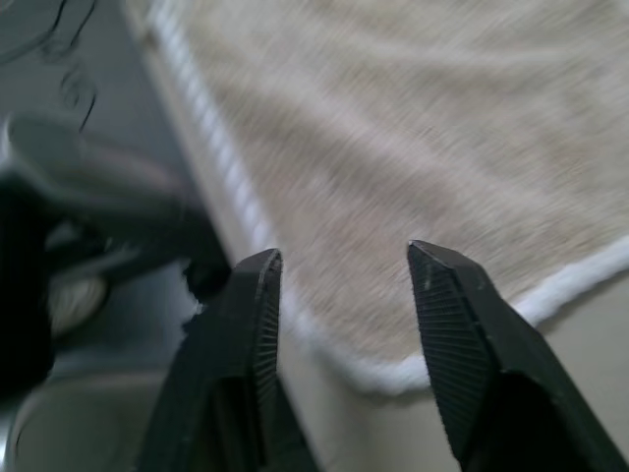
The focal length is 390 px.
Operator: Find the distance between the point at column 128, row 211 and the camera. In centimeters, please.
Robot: About 38.5 centimetres
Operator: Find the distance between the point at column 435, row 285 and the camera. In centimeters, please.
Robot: About 8.3 centimetres
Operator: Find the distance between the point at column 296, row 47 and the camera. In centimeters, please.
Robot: About 18.8 centimetres
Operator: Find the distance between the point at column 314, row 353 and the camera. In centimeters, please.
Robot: About 12.8 centimetres
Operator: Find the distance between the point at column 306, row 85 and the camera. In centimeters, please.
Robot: About 17.6 centimetres
